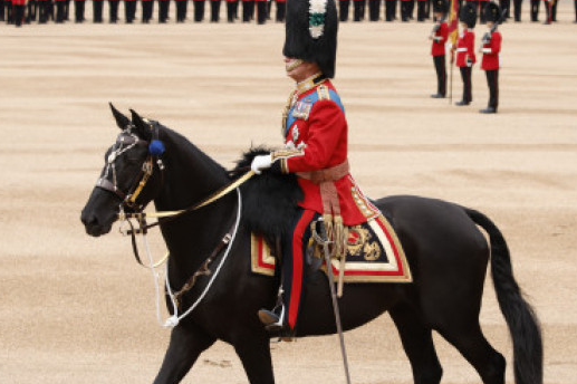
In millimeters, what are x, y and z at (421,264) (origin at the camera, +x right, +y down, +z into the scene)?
(573, 311, 7146)

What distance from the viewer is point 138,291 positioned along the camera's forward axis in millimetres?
10982

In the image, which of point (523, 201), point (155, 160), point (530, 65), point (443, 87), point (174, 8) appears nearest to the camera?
point (155, 160)

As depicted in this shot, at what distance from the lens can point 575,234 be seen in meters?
13.1

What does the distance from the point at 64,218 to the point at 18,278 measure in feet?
7.76

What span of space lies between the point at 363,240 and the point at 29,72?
20691 mm

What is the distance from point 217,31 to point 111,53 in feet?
25.0

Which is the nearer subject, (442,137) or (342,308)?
(342,308)

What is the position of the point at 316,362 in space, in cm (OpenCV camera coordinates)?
(16, 95, 923)

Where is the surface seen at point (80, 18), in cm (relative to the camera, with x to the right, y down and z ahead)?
(-532, -444, 4251)

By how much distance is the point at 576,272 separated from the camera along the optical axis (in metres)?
11.7

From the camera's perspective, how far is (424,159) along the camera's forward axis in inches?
676

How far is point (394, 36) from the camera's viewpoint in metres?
37.4

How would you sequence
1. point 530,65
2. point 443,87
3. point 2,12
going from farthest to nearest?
point 2,12
point 530,65
point 443,87

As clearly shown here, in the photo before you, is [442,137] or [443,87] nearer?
[442,137]

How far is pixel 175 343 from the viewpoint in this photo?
275 inches

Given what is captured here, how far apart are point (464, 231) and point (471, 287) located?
244mm

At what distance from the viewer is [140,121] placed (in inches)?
265

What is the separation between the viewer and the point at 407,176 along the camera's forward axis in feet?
51.7

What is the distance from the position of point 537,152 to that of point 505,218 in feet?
14.2

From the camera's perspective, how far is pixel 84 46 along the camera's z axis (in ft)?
109

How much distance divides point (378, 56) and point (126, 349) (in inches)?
883

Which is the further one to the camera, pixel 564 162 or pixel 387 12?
pixel 387 12
